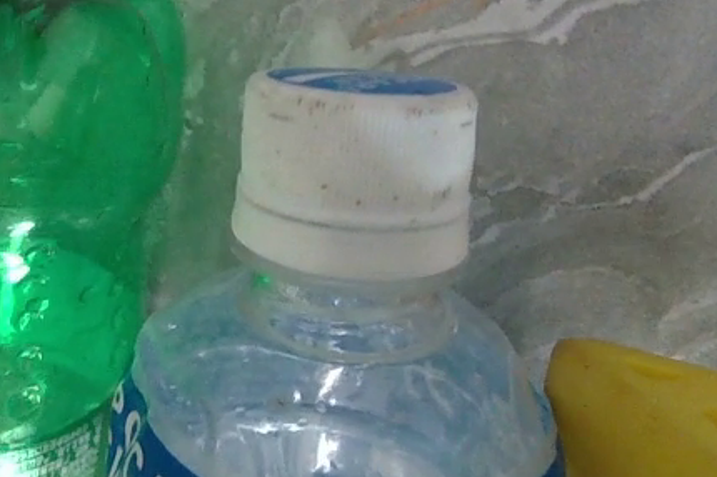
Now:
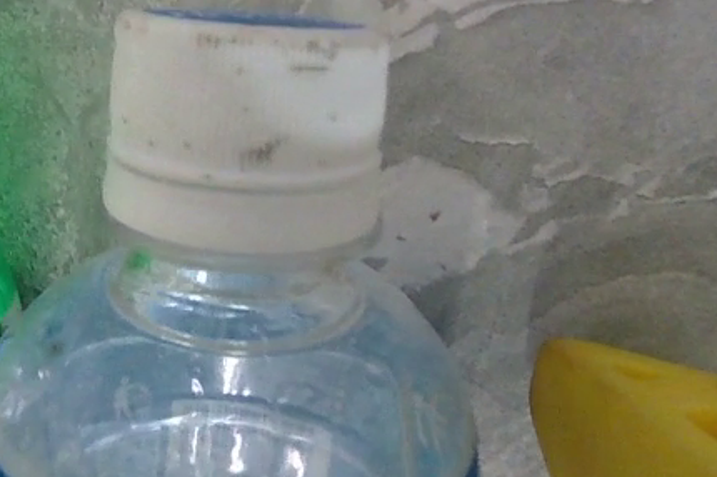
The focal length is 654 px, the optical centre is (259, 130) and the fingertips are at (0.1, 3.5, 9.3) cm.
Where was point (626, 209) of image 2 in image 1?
[553, 214]
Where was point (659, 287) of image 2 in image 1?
[583, 279]
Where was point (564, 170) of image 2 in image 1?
[502, 183]
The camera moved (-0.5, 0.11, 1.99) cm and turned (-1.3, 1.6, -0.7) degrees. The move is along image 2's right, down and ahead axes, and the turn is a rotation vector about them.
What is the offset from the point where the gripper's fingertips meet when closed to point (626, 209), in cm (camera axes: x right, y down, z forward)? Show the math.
In image 1: (553, 214)
Lens distortion: small
Corrected for the turn = (553, 214) rotated by (1.3, -1.6, 0.7) degrees = (530, 201)
Shift in x = 530 - 626 = -96 px
Pixels from centre = 530 - 259 = 271 px
Depth = (focal length * move right - pixels from centre * move ahead) / shift = (654 * (-0.5) - 271 * 1.99) / (-96) = (-327 - 539.29) / (-96) = -866.29 / (-96) = 9.0 cm
Right of the camera = (x - centre x) * depth / focal length = (626 - 259) * 9.0 / 654 = 5.1 cm
Down from the camera = (y - centre y) * depth / focal length = (209 - 130) * 9.0 / 654 = 1.1 cm
From the fingertips = (right, down, depth) - fingertips = (5.1, 1.1, 9.0) - (0.1, 3.5, 9.3) = (5.0, -2.4, -0.3) cm
Would closing now pinch that exact spot? no
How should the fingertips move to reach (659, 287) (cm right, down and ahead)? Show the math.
In image 1: (583, 279)
Lens distortion: small
Corrected for the turn = (583, 279) rotated by (1.3, -1.6, 0.7) degrees = (557, 265)
Shift in x = 557 - 659 = -102 px
Pixels from centre = 557 - 259 = 298 px
Depth = (focal length * move right - pixels from centre * move ahead) / shift = (654 * (-0.5) - 298 * 1.99) / (-102) = (-327 - 593.02) / (-102) = -920.02 / (-102) = 9.0 cm
Right of the camera = (x - centre x) * depth / focal length = (659 - 259) * 9.0 / 654 = 5.5 cm
Down from the camera = (y - centre y) * depth / focal length = (287 - 130) * 9.0 / 654 = 2.2 cm
From the fingertips = (right, down, depth) - fingertips = (5.5, 2.2, 9.0) - (0.1, 3.5, 9.3) = (5.4, -1.3, -0.3) cm
Would closing now pinch that exact spot? no
